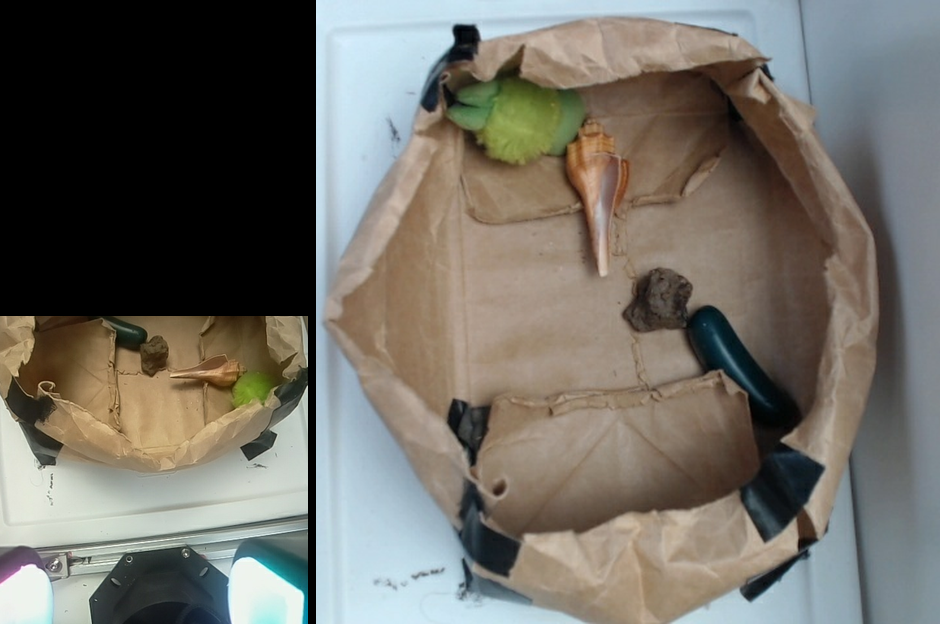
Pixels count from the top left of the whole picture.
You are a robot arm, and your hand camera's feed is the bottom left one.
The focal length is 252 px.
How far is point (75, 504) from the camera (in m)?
0.285
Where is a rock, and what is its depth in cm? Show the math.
Pixel: (154, 354)
Endpoints: (154, 337), (154, 374)
Span in the image = 374 - 337 = 37 px
Actual span ≈ 4.0 cm
Depth = focal length × actual span / span in the image = 252 × 4.0 / 37 = 27.2 cm
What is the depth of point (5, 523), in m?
0.288
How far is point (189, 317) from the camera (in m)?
0.288
